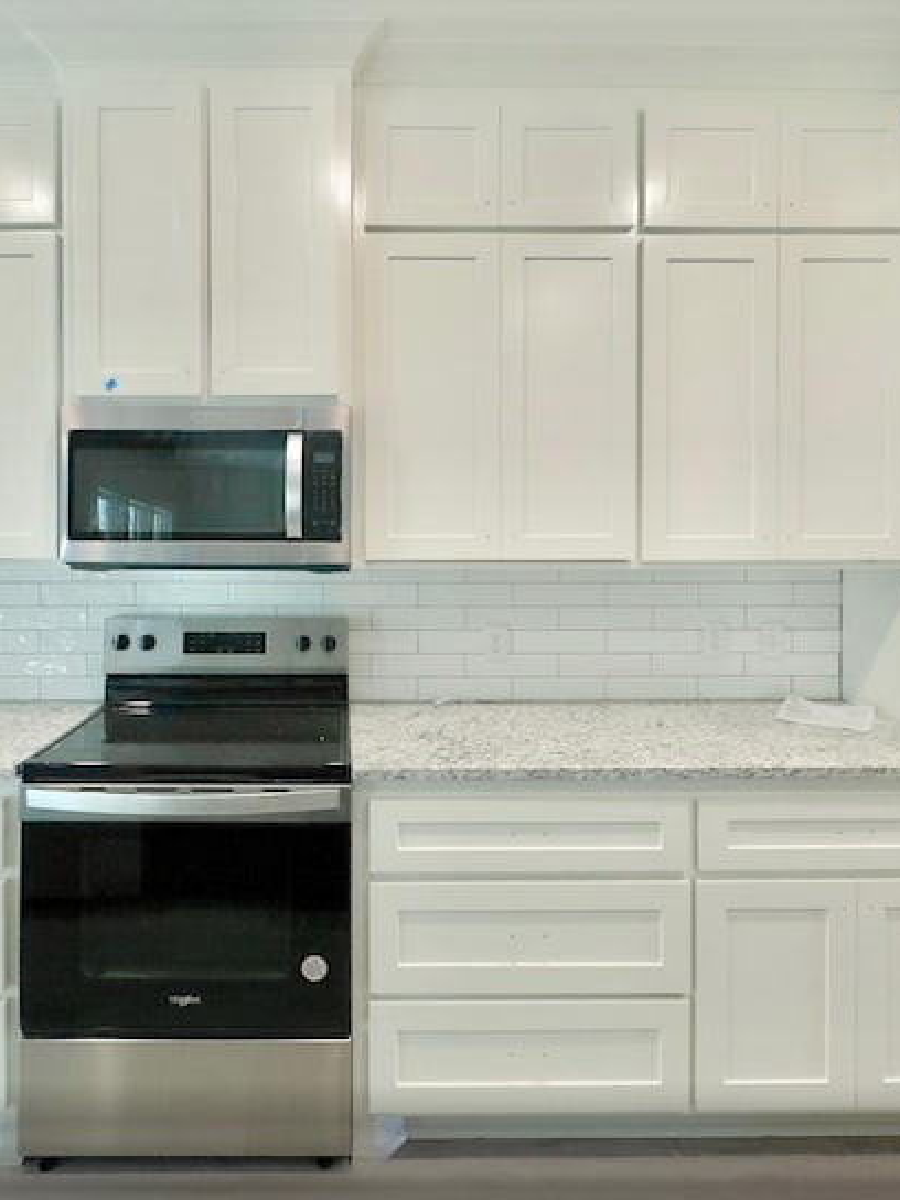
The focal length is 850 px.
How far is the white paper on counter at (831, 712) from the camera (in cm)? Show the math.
Edge pixels: (778, 708), (875, 720)
Physical size ≈ 25.6 cm
Size in the image = sqrt((875 - 778)^2 + (720 - 708)^2) = 98 px
Distance from the camera = focal length * physical size / size in the image = 850 * 25.6 / 98 = 222.0 cm
